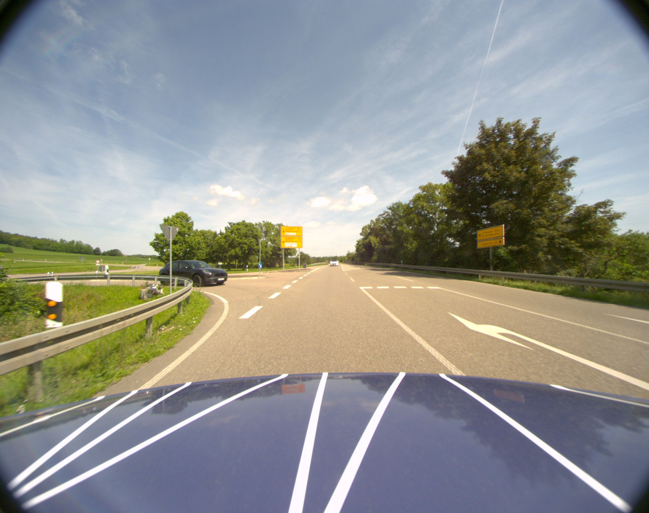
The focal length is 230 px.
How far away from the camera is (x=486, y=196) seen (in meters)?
16.4

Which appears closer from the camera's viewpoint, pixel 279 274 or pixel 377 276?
pixel 377 276

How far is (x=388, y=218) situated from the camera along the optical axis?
37.8 metres

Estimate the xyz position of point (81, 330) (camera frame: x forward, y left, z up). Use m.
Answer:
(6.30, 6.76, -1.96)

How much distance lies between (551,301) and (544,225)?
819 centimetres

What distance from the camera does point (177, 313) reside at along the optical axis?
21.1ft

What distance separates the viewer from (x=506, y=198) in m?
15.8

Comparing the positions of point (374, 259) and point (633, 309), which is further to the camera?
point (374, 259)

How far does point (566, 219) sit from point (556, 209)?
6.01ft

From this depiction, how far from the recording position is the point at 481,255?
1779 centimetres

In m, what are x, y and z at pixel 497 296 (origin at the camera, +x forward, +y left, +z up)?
(9.24, -6.98, -1.54)

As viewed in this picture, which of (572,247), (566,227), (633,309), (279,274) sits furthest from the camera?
(279,274)

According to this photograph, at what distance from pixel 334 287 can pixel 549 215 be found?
14131 millimetres

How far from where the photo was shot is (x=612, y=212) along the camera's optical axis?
1344 centimetres

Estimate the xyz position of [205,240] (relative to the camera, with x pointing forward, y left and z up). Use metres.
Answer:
(61.38, 32.36, 4.92)

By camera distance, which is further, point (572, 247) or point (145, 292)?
point (572, 247)

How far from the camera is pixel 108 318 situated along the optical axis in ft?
25.1

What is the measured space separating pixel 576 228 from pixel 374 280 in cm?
1290

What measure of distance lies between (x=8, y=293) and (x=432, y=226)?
32310 millimetres

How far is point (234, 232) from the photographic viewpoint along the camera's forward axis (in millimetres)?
45132

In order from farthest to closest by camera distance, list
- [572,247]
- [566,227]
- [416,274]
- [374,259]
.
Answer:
[374,259], [416,274], [566,227], [572,247]

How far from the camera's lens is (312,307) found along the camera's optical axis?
7846 mm

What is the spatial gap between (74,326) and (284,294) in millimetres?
6571
